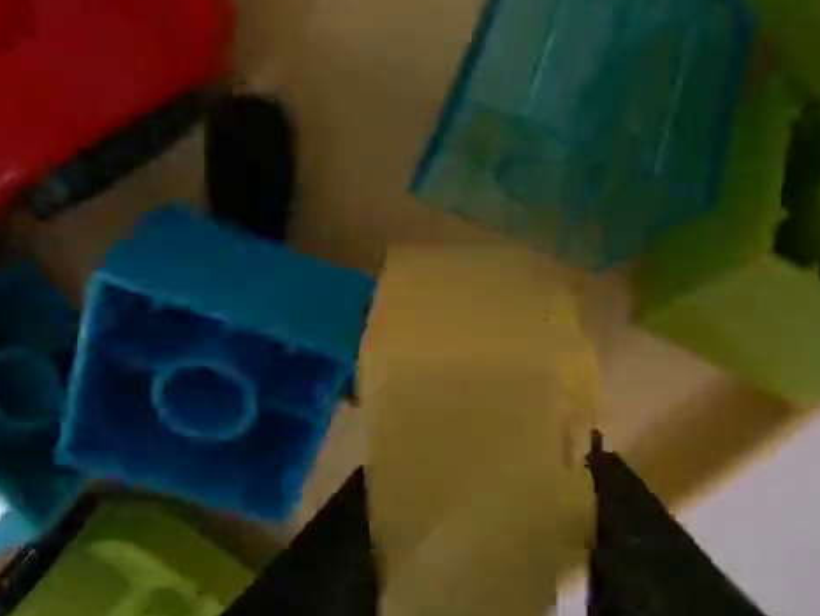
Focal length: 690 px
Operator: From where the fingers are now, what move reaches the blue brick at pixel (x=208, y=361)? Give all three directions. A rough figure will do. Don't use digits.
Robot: Four centimetres to the left, two centimetres up, zero centimetres forward
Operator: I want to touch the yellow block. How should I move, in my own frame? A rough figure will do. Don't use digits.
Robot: Zero centimetres to the left, three centimetres up, two centimetres back
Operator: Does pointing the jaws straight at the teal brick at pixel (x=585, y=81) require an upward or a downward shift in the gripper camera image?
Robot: Up
